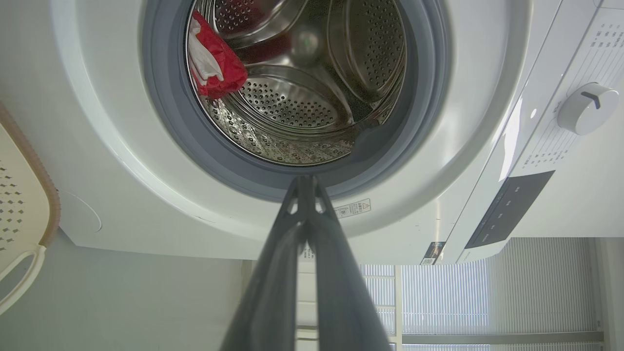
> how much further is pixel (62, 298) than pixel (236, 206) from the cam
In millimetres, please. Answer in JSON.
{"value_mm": 68}
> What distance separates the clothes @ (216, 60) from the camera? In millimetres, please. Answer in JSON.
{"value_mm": 402}
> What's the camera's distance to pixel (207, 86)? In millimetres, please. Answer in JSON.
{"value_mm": 405}
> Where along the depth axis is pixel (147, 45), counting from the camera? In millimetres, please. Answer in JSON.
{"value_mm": 259}
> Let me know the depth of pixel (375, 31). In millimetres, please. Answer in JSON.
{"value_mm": 567}
